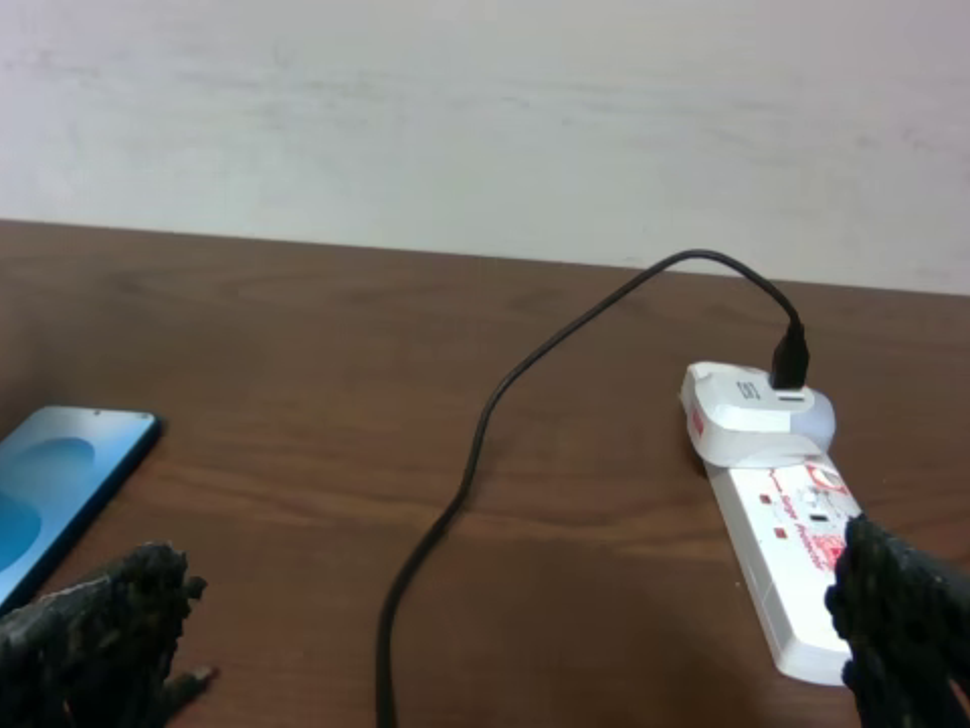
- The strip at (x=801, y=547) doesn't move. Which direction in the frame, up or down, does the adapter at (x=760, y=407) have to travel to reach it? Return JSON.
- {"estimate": "down"}
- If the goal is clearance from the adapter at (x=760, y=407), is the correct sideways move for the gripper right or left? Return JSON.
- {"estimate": "left"}
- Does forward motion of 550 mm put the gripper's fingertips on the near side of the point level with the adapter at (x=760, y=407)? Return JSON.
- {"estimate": false}
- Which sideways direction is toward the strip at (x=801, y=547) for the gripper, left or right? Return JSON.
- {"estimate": "right"}
